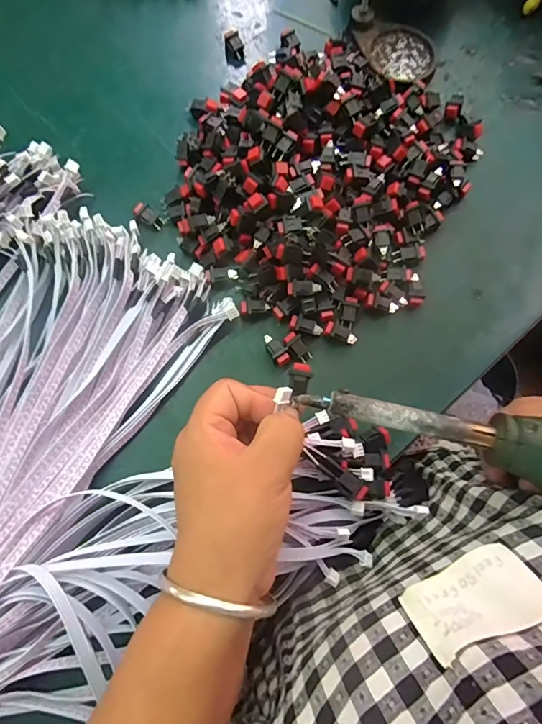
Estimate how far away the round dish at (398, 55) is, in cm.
40.3
